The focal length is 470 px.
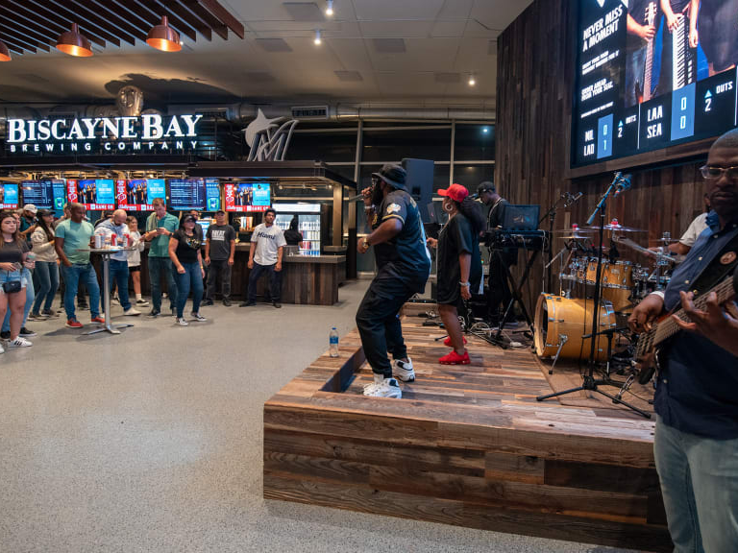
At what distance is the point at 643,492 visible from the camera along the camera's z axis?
201 centimetres

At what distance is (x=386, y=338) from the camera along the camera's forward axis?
3.58 metres

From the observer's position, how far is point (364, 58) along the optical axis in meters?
9.26

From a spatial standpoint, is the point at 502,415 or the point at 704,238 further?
the point at 502,415

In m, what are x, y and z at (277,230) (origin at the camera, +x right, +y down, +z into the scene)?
(-1.65, -0.82, 8.53)

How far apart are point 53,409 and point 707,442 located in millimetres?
4131

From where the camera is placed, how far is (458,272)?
13.3 ft

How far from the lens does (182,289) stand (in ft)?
22.8

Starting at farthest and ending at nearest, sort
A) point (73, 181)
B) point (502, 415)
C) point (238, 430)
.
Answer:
1. point (73, 181)
2. point (238, 430)
3. point (502, 415)

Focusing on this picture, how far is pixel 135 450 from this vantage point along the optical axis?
9.68ft

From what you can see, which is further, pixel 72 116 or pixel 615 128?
pixel 72 116

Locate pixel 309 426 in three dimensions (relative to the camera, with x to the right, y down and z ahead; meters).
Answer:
(-0.29, 0.76, 2.38)

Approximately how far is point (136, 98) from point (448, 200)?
387 inches

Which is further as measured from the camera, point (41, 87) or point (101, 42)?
point (41, 87)

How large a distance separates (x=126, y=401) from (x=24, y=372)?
5.31 ft

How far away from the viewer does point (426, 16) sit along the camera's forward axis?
24.2ft

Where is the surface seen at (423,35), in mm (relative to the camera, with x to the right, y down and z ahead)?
(951, -4189, 8078)

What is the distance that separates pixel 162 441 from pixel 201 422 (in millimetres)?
320

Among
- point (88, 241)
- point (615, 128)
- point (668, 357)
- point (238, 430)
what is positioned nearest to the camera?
point (668, 357)

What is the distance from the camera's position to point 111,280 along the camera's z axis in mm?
9366

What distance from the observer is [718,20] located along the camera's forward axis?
3.13 metres

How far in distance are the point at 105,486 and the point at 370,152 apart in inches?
453

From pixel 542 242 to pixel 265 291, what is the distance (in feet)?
18.9
